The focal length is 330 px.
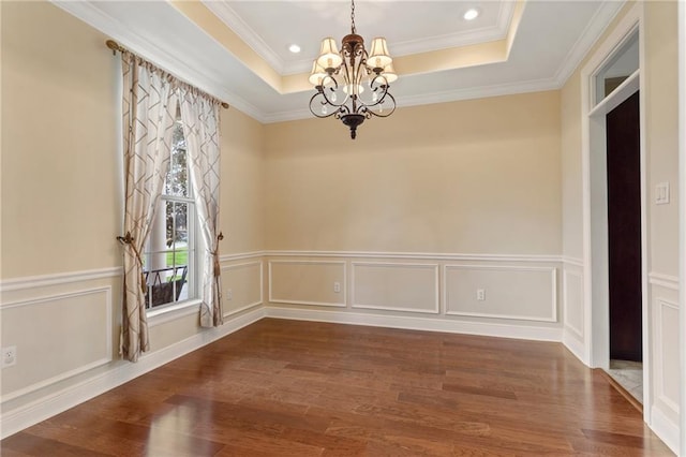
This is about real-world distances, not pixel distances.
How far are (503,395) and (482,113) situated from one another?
9.58 feet

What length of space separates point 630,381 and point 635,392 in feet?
0.72

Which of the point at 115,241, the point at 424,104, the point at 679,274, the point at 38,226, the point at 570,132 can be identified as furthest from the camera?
the point at 424,104

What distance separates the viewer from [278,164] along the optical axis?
461 centimetres

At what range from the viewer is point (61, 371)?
226cm

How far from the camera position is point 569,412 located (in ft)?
7.20

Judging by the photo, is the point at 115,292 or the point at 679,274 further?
the point at 115,292

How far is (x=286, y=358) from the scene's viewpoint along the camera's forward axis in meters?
3.17

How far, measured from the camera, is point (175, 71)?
123 inches

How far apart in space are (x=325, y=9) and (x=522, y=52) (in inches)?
71.7

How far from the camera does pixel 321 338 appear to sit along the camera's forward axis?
3.74 metres

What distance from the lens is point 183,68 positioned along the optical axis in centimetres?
319

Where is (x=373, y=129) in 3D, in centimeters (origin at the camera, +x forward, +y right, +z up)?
(416, 39, 125)

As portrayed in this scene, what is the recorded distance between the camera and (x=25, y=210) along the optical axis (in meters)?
2.07

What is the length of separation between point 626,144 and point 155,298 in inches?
181

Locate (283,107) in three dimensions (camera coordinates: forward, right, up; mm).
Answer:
(4352, -785, 1591)

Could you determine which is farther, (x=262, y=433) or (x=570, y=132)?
(x=570, y=132)

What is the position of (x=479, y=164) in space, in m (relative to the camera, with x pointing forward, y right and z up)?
(3.80, 1.57, 0.73)

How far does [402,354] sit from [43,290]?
2879mm

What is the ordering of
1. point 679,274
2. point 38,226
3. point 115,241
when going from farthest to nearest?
point 115,241 > point 38,226 > point 679,274

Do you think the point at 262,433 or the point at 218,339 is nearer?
the point at 262,433

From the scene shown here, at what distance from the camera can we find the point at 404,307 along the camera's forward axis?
4070 millimetres

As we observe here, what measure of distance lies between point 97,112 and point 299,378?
8.54ft
